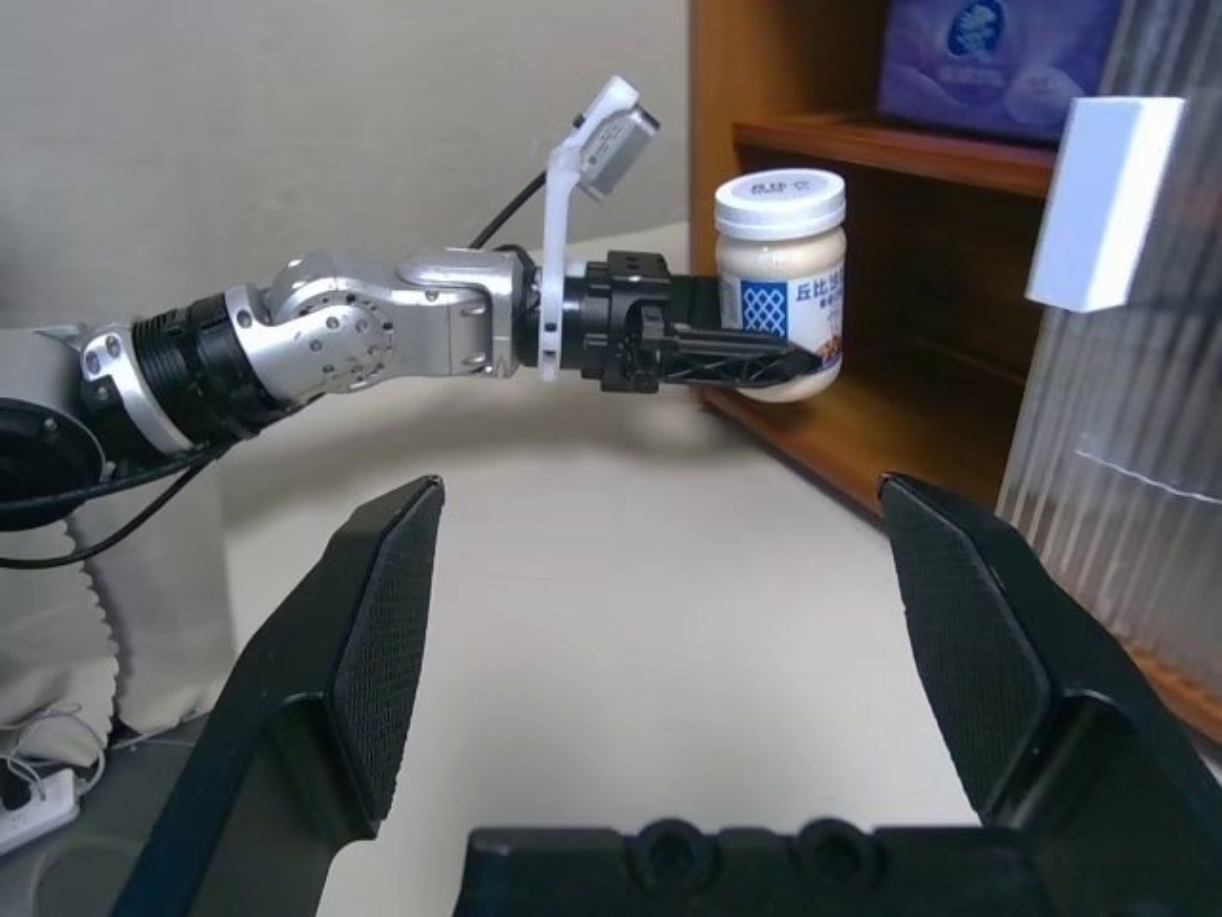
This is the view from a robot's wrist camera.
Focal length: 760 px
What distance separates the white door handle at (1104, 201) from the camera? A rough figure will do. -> about 8 in
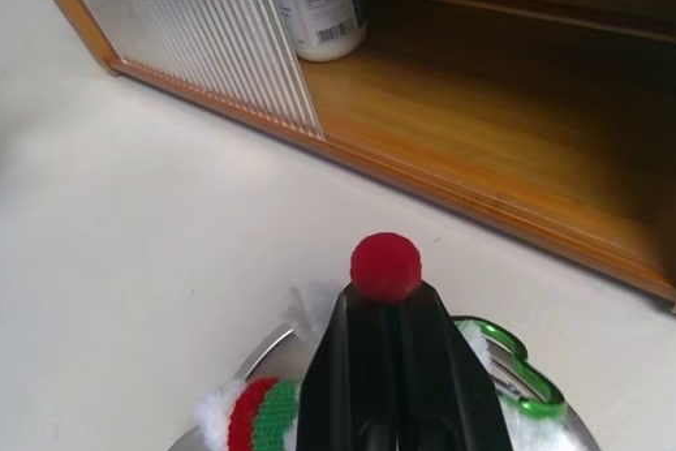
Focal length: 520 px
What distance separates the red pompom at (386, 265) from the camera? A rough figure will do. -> about 4 in
